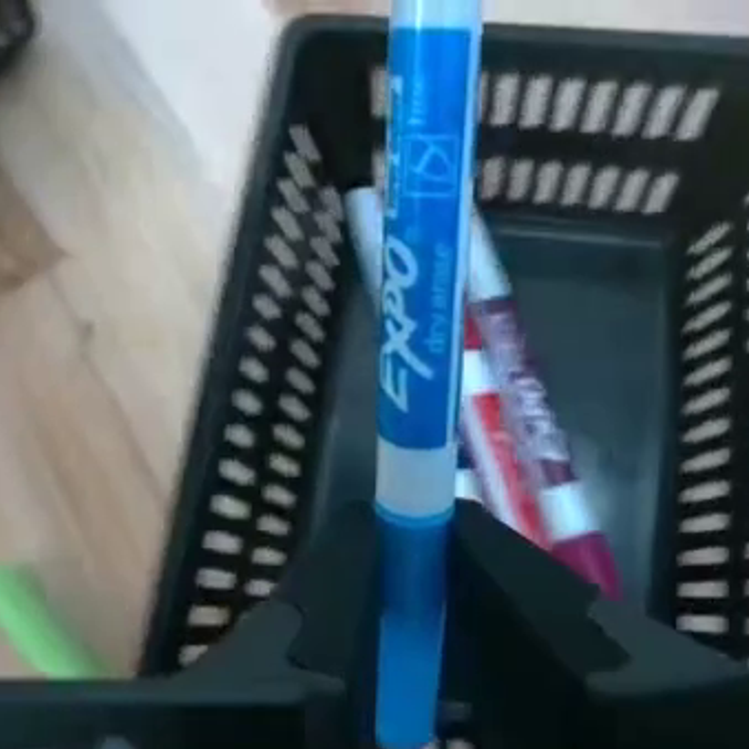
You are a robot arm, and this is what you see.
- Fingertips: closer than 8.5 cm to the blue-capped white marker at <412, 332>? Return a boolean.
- True
